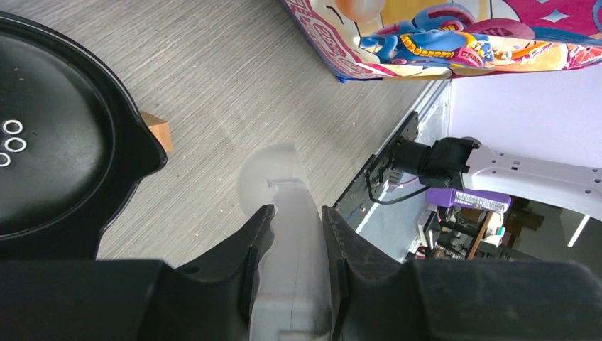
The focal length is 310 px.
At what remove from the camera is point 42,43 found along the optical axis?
0.152 meters

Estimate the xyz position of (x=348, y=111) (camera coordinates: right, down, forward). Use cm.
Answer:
(7.0, -8.8, 45.5)

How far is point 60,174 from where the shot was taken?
0.185m

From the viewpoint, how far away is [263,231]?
104 millimetres

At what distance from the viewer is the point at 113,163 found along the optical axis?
0.202 meters

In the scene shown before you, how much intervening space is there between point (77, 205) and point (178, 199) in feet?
0.299

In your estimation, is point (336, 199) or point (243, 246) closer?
point (243, 246)

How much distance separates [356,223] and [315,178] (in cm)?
19.2

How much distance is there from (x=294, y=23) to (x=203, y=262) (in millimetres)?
304

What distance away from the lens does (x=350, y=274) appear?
6.2 cm

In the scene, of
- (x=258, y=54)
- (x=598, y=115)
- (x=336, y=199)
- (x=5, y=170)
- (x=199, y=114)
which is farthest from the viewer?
(x=598, y=115)

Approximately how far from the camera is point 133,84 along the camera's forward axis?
0.223m

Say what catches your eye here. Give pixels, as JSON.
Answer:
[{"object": "clear plastic scoop", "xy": [274, 169]}]

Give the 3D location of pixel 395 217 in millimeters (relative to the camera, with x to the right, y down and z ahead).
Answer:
(235, 116, 764)

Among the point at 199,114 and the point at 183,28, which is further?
the point at 199,114

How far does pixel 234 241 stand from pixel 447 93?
806 millimetres

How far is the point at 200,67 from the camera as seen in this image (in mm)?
257

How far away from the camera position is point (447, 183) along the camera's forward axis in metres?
0.521
